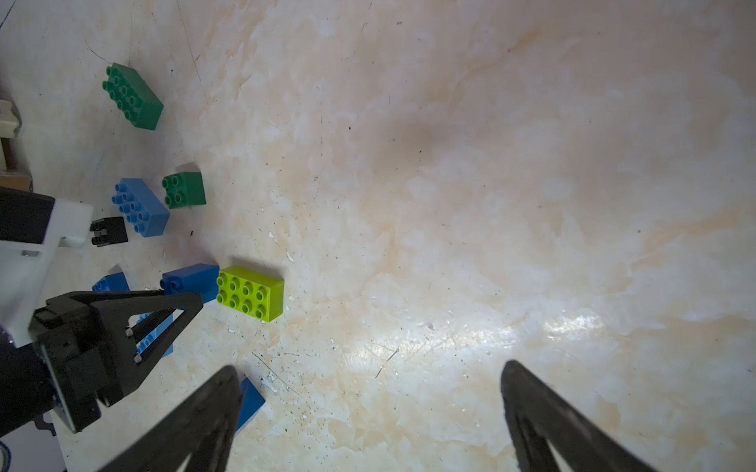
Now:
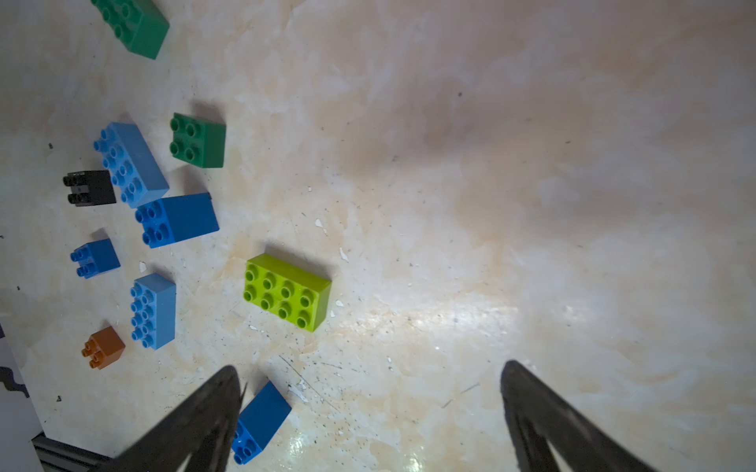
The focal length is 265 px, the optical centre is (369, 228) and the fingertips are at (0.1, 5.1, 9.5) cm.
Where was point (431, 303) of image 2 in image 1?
[354, 287]
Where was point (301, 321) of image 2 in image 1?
[258, 313]
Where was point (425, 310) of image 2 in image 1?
[351, 293]
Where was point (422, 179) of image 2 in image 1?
[335, 191]
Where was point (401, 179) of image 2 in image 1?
[321, 193]
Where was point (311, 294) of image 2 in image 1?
[264, 289]
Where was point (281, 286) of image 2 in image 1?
[242, 286]
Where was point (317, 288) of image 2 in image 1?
[269, 284]
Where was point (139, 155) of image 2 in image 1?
[145, 196]
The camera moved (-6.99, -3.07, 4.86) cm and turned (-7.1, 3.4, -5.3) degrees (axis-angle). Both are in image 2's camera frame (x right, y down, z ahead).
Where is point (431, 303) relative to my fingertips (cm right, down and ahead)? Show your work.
Match in image 1: (354, 287)
Lens distortion: small
Corrected for the turn = (354, 287) rotated by (7.1, -3.4, 5.3) degrees = (335, 251)
Parallax in x = 335 - 431 = -96 px
Pixels from centre = 335 - 369 = -34 px
Depth = (focal length × move right - pixels from centre × move ahead) / parallax = (265 × (-6.99) - (-34) × 4.86) / (-96) = (-1852.35 - (-165.24)) / (-96) = -1687.11 / (-96) = 17.6 cm
Right of the camera ≈ 4.1 cm
Down from the camera ≈ 4.6 cm
From the fingertips = (right, down, depth) - fingertips = (4.1, 4.6, 17.6) - (0.1, 5.1, 9.5) = (4.0, -0.5, 8.1) cm
Would closing now pinch that exact spot? no
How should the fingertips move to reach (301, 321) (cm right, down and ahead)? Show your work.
Match in image 1: (258, 313)
Lens distortion: small
Corrected for the turn = (258, 313) rotated by (7.1, -3.4, 5.3) degrees = (237, 269)
Parallax in x = 237 - 301 = -64 px
Pixels from centre = 237 - 369 = -132 px
Depth = (focal length × move right - pixels from centre × move ahead) / parallax = (265 × (-6.99) - (-132) × 4.86) / (-64) = (-1852.35 - (-641.52)) / (-64) = -1210.83 / (-64) = 18.9 cm
Right of the camera ≈ -4.8 cm
Down from the camera ≈ 6.2 cm
From the fingertips = (right, down, depth) - fingertips = (-4.8, 6.2, 18.9) - (0.1, 5.1, 9.5) = (-4.9, 1.1, 9.4) cm
Would closing now pinch that exact spot? no
